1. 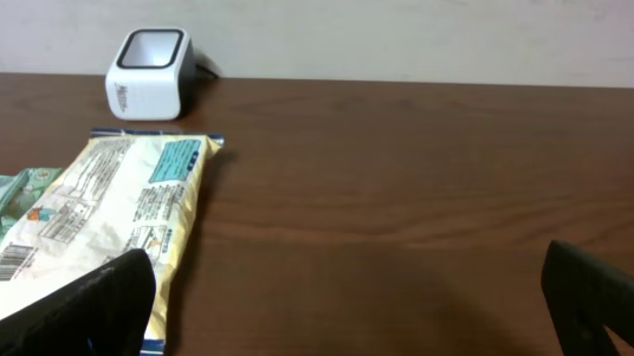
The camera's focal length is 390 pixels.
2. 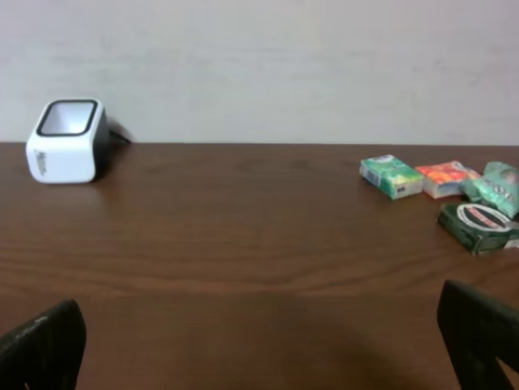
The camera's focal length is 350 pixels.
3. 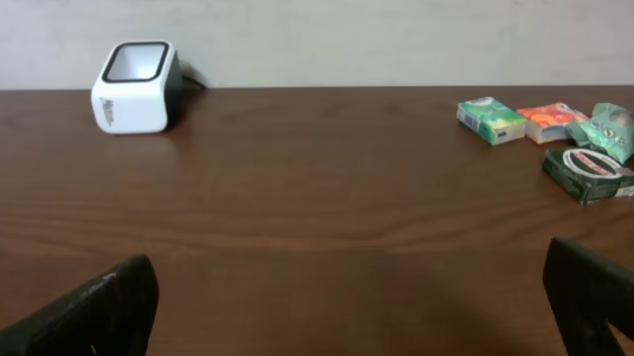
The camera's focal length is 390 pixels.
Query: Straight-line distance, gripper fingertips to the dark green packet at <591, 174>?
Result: That's about 37.7 centimetres.
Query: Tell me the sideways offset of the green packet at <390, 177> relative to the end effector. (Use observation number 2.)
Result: Estimate: 18.4 centimetres right.
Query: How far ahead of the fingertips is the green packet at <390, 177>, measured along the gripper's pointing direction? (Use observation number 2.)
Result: The green packet at <390, 177> is 36.1 centimetres ahead.
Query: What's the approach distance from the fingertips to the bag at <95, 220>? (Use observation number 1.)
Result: Something like 16.5 centimetres.
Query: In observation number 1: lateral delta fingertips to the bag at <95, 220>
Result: 18.7 centimetres left, roughly.
